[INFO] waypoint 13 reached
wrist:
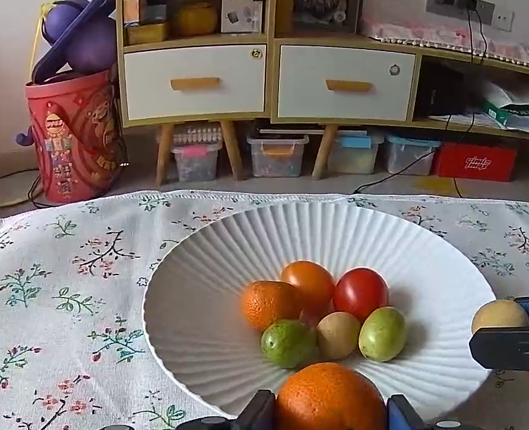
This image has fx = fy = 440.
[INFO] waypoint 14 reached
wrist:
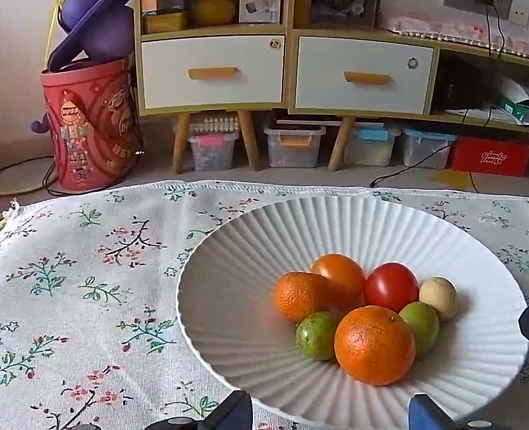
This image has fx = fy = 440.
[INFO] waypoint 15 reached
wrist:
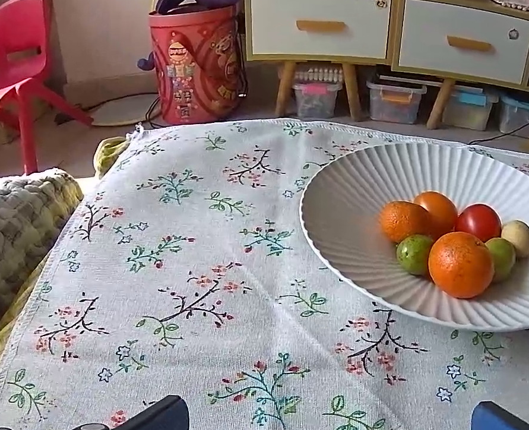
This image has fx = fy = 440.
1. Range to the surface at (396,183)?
Approximately 35.2 cm.
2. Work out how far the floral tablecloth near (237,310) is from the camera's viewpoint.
Approximately 27.6 cm.
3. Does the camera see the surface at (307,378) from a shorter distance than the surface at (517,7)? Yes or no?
Yes.
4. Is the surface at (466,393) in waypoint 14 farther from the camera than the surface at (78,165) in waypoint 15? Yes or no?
No.
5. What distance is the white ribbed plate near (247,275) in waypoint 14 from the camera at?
Approximately 28.6 cm.
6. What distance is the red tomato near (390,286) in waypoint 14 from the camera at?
Approximately 25.8 cm.
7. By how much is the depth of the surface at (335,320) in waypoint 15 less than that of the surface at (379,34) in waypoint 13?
88.3 cm.
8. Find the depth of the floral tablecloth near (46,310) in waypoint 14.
Approximately 28.3 cm.
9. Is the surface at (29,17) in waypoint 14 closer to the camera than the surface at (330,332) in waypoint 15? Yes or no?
No.
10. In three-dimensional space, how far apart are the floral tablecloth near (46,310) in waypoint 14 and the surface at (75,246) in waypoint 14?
Approximately 6.9 cm.
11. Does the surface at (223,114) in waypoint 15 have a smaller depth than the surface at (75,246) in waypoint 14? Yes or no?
No.
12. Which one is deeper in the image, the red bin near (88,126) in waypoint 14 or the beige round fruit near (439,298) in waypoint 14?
The red bin.
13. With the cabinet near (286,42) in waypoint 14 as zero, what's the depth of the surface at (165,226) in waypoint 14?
Approximately -69.0 cm.
